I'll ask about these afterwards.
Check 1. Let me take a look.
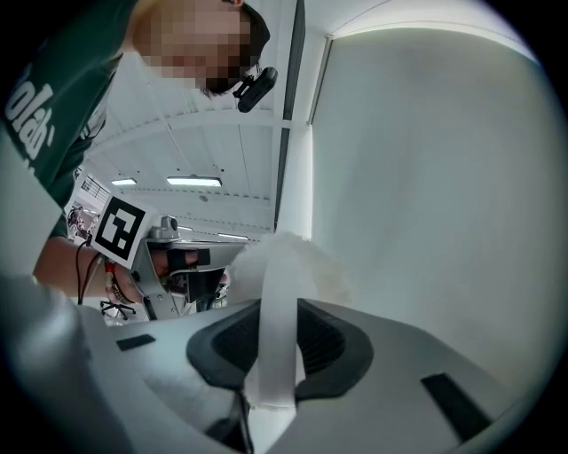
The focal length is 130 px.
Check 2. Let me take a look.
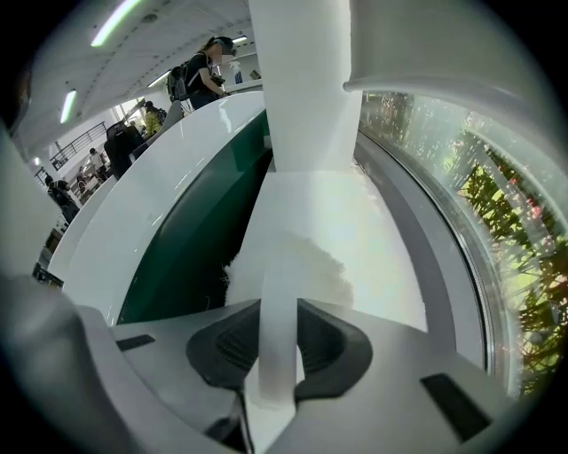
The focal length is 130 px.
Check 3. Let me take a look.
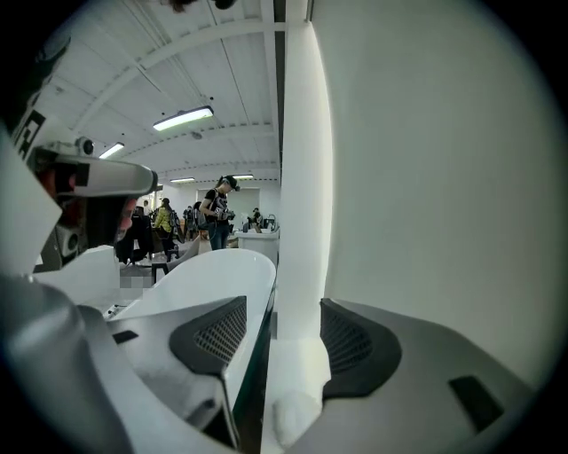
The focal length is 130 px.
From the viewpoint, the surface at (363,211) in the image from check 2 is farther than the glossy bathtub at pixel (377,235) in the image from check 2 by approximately 0.03 m.
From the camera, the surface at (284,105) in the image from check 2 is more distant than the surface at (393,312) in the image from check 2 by 0.09 m.
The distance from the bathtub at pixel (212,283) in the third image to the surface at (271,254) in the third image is 0.75 m.
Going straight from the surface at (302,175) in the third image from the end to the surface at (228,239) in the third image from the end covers 4.69 m.
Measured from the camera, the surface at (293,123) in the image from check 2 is 0.24 m away.
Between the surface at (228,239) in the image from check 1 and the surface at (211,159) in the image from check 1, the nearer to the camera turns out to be the surface at (211,159) in the image from check 1.
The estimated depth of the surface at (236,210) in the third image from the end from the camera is 3.37 m.
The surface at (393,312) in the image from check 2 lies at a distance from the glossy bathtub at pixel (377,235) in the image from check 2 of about 0.12 m.
